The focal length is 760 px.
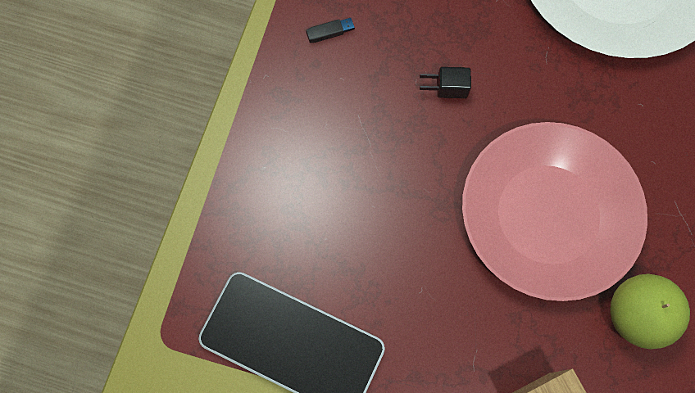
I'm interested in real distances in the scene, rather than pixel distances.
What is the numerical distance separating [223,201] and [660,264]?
0.414 m

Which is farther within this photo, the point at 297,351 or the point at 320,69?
the point at 320,69

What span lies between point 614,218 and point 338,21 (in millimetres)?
328

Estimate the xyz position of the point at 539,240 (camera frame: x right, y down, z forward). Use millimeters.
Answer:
(179, 41, 712)

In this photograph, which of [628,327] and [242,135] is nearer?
[628,327]

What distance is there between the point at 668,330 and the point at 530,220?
153mm

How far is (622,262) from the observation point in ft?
2.264

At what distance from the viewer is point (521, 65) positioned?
2.509 ft

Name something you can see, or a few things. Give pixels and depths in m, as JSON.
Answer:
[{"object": "plug", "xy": [451, 82], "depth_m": 0.730}]

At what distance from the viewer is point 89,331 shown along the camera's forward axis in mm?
1322

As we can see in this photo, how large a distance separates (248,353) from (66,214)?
0.825 meters

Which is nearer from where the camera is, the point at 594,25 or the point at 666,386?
the point at 666,386

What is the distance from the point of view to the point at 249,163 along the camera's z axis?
0.734 meters

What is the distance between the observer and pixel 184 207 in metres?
0.722

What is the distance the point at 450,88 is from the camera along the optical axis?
730mm

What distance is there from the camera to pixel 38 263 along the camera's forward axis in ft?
4.442

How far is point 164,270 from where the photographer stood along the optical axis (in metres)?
0.705

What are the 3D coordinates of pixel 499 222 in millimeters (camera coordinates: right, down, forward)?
(143, 24, 716)
